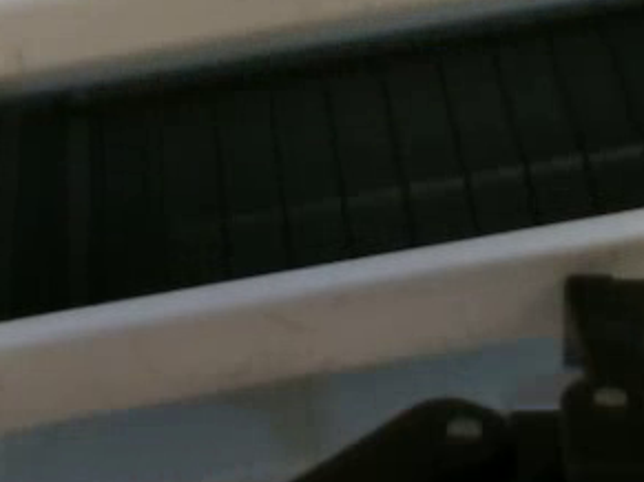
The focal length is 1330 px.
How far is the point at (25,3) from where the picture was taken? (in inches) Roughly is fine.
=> 8 in
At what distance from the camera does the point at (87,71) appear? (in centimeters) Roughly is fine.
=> 23 cm
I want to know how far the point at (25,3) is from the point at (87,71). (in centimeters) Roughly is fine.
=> 2 cm
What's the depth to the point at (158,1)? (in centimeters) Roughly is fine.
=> 22 cm
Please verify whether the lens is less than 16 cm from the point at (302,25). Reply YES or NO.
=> NO
